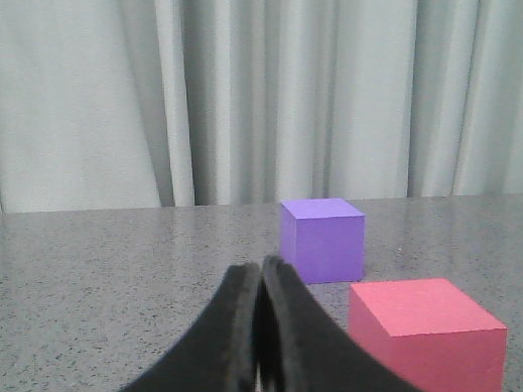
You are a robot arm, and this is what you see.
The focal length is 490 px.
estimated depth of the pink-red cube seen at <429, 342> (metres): 0.238
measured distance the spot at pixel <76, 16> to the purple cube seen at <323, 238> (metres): 0.414
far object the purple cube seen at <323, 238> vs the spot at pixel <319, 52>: spot at pixel <319, 52>
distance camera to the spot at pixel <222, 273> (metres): 0.452
